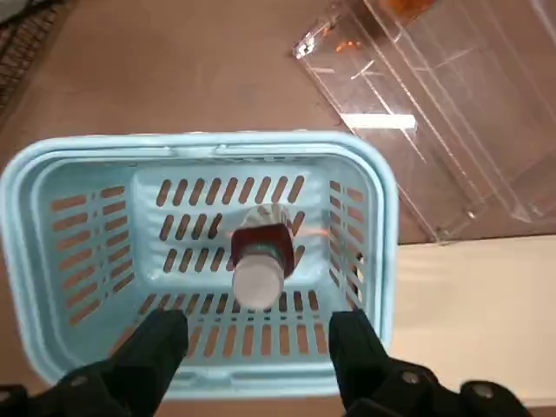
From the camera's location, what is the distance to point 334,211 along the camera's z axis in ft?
1.325

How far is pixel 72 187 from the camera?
320mm

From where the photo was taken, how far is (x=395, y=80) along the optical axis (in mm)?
420

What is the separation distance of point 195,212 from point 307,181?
0.506 ft

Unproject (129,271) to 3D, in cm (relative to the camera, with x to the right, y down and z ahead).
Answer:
(-19.5, 7.6, 43.0)

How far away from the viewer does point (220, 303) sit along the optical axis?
1.409 feet

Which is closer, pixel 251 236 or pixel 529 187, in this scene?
pixel 251 236

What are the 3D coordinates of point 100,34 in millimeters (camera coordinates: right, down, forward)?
(-221, -218, 408)

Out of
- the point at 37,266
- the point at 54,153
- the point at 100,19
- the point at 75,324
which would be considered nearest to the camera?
the point at 54,153

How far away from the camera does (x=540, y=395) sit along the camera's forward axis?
19.92 inches

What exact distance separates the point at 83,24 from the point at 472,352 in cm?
68.6

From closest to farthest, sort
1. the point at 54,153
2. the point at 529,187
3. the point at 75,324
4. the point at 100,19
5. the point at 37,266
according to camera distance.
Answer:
the point at 54,153, the point at 37,266, the point at 75,324, the point at 100,19, the point at 529,187

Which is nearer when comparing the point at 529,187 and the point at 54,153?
the point at 54,153

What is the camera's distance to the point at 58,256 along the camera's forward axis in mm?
310

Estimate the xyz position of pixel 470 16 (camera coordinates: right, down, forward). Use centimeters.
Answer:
(23.1, -23.8, 40.6)

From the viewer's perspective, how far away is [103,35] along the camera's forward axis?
40.8 centimetres

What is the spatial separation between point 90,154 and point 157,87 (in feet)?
0.634

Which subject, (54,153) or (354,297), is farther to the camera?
(354,297)

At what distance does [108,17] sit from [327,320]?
445 mm

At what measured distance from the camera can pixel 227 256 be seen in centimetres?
46.1

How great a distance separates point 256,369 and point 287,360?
0.030 metres

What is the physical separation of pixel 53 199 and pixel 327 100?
1.049 feet

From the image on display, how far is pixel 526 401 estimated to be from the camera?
508mm
